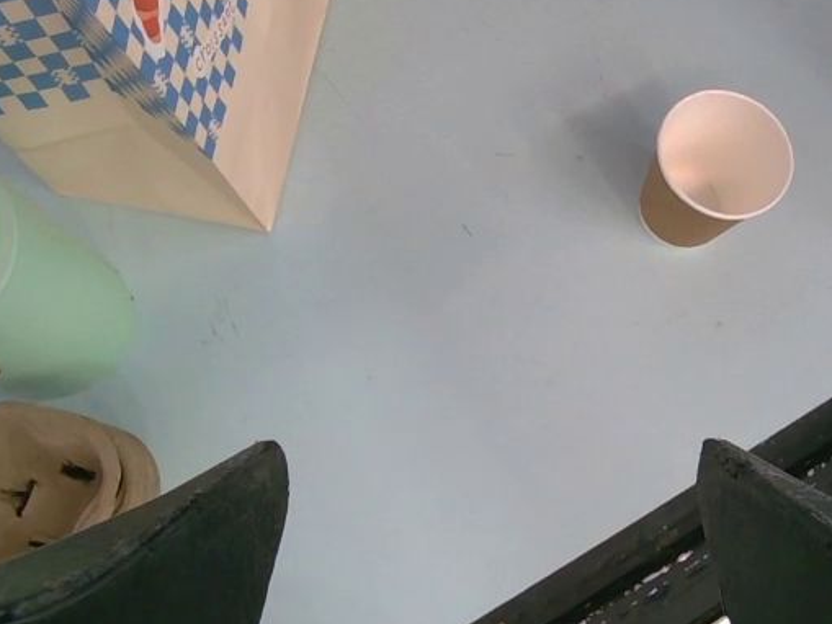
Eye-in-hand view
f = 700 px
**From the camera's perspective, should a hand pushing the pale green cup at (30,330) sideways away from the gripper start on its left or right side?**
right

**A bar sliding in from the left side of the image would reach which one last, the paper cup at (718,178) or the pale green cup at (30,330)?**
the paper cup

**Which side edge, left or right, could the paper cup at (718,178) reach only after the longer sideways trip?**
left

